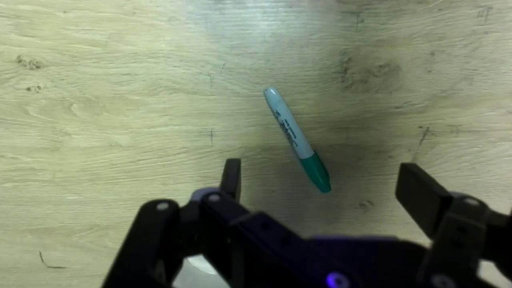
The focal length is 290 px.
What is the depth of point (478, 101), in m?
0.320
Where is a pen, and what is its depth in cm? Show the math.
Location: (297, 140)
Edge pixels: (268, 87), (328, 192)
Size in the image = √((328 - 268)² + (192 - 87)²) = 121 px
Actual size ≈ 14.0 cm
Distance = focal length · actual size / size in the image = 290 · 14.0 / 121 = 33.6 cm
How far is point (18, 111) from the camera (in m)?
0.331
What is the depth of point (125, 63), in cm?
31.1
